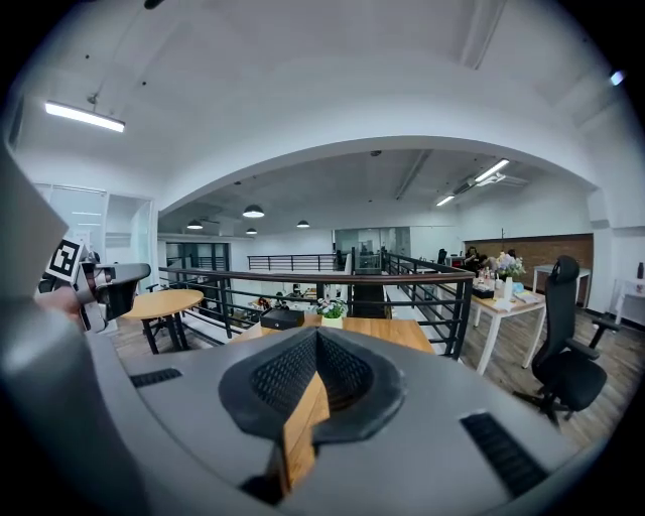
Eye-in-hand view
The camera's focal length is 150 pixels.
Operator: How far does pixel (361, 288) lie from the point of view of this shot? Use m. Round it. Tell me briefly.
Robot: The camera is separated from pixel (361, 288) by 5.52 metres.
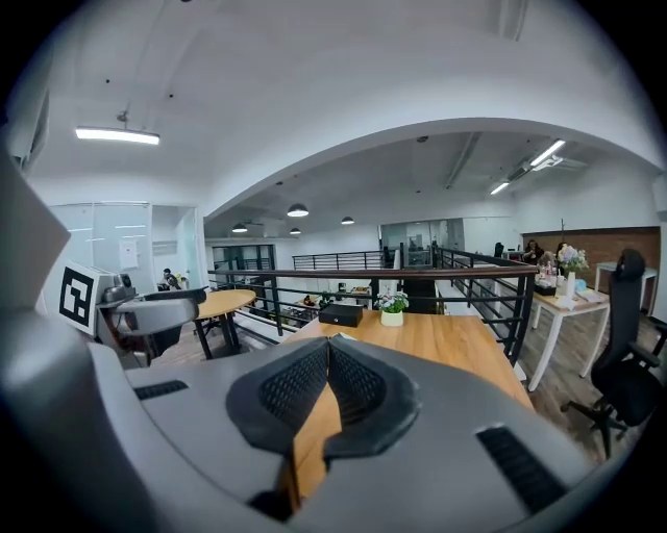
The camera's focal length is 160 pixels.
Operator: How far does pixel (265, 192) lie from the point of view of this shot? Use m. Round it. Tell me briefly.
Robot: The camera is separated from pixel (265, 192) by 5.13 metres.
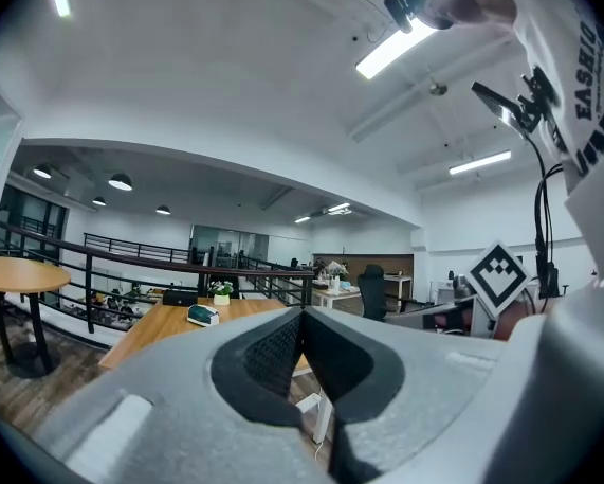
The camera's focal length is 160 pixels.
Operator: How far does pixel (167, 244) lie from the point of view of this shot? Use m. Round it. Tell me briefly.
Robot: The camera is separated from pixel (167, 244) by 5.35 metres.
